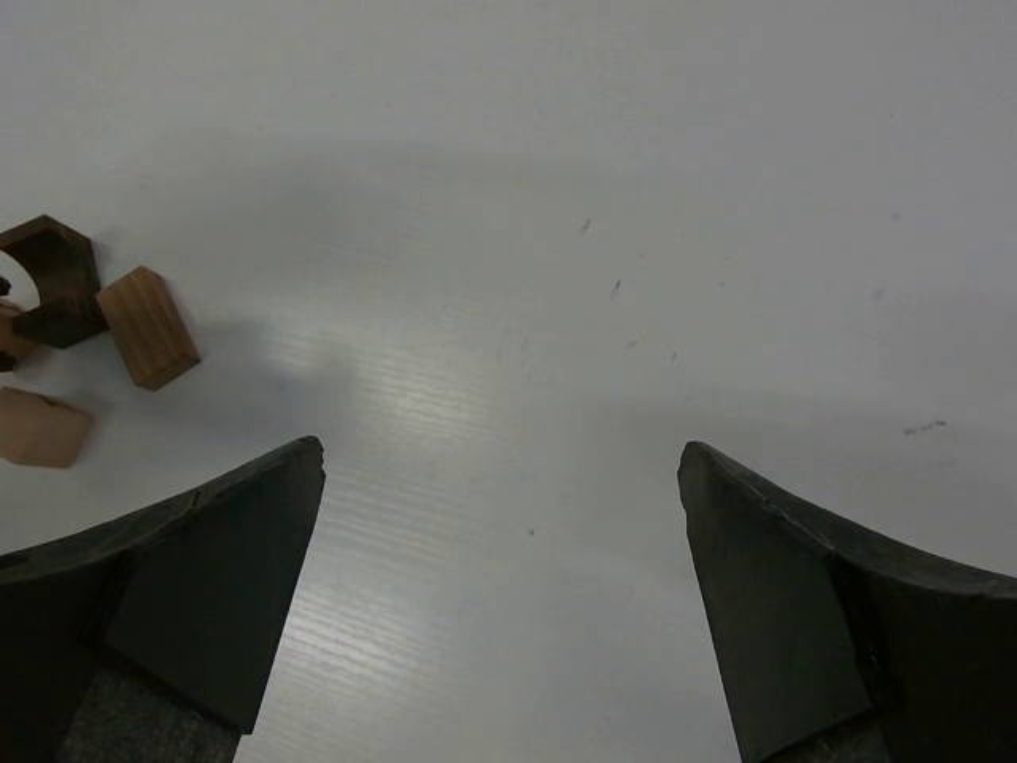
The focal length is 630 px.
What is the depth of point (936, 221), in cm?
28.8
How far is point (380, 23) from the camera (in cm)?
35.5
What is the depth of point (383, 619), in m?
0.282
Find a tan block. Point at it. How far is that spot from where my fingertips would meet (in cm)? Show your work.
Where the fingertips would meet: pixel (499, 456), depth ~ 14.9 cm
Tan block: pixel (43, 429), depth ~ 29.8 cm
Forward = object depth - fingertip depth = 29.8 - 14.9 = 14.9 cm
Right of the fingertips ~ -22.5 cm
Down from the fingertips ~ 0.6 cm
Distance = sqrt(forward**2 + right**2 + down**2) = sqrt(14.9**2 + (-22.5)**2 + 0.6**2) = 27.0 cm
